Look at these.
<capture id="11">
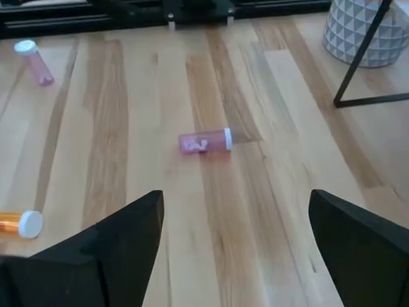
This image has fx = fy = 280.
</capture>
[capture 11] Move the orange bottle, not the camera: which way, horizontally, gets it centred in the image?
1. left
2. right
2. right
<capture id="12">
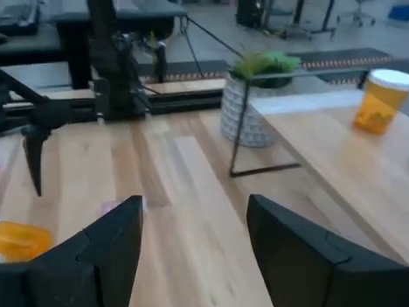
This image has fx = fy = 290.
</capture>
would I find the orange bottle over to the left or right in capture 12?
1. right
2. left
1. right
